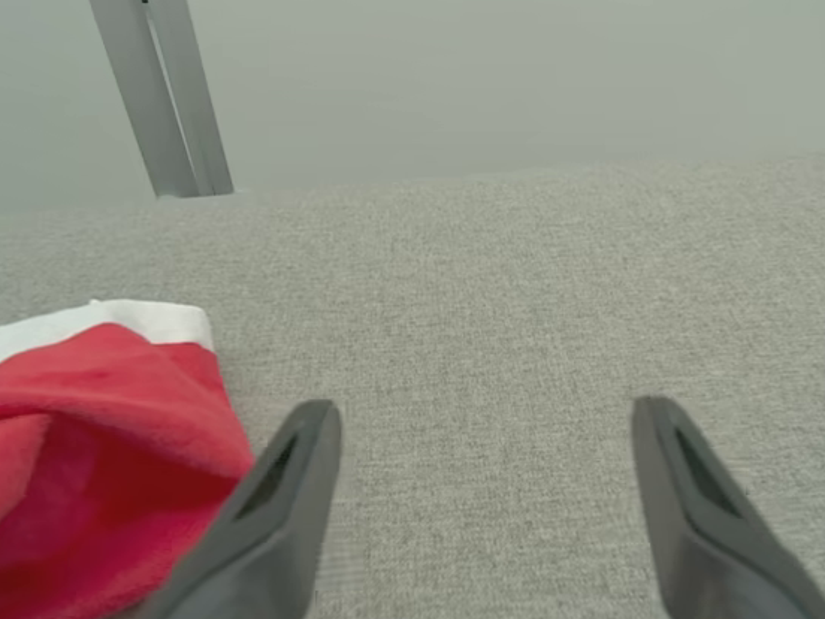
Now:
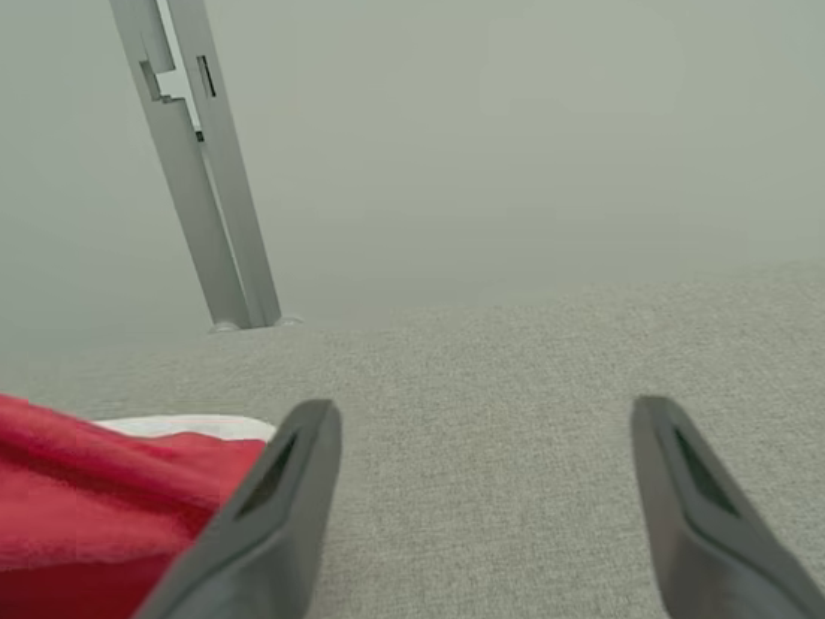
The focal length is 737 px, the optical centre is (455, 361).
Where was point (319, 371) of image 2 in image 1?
[256, 250]
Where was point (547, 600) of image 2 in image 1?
[537, 569]
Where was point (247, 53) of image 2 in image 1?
out of view
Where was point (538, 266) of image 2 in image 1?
[528, 148]
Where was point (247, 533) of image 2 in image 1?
on the gripper
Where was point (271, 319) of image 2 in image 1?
[222, 193]
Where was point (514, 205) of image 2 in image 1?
[506, 73]
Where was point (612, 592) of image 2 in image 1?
[623, 563]
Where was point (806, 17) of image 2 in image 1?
out of view
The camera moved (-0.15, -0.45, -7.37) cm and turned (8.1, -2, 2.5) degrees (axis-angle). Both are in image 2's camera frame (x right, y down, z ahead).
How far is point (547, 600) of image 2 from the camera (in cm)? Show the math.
Same point in image 1: (537, 569)
Lens distortion: small
With the camera's turn undone = (537, 569) rotated by (-8.1, 2, -2.5) degrees = (580, 684)
Shift in y = 684 − 600 = 84 px
Pixels from centre = 684 − 361 = 323 px
Depth = (focal length × move down − pixels from centre × move ahead) ÷ shift = (737 × (-0.45) − 323 × (-7.37)) ÷ 84 = (-331.65 − (-2380.51)) ÷ 84 = 2048.86 ÷ 84 = 24.4 cm
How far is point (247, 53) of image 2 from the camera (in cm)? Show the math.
Same point in image 1: out of view, so can't triangulate
Depth ≈ 65.9 cm
